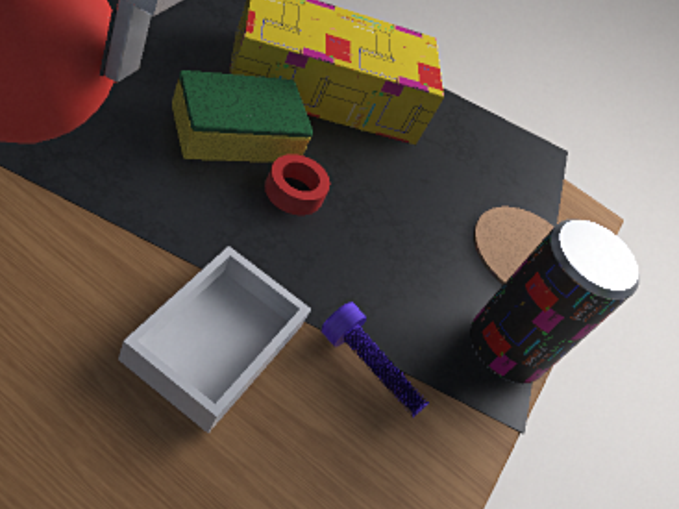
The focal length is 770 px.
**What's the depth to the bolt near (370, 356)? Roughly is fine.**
approx. 53 cm

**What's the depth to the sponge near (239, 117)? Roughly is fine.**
approx. 60 cm

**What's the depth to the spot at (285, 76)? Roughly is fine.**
approx. 66 cm

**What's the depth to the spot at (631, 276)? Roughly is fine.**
approx. 51 cm

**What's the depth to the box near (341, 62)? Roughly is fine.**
approx. 66 cm

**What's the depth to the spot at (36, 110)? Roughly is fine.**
approx. 27 cm

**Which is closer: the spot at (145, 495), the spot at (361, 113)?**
the spot at (145, 495)

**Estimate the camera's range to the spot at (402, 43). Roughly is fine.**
approx. 71 cm

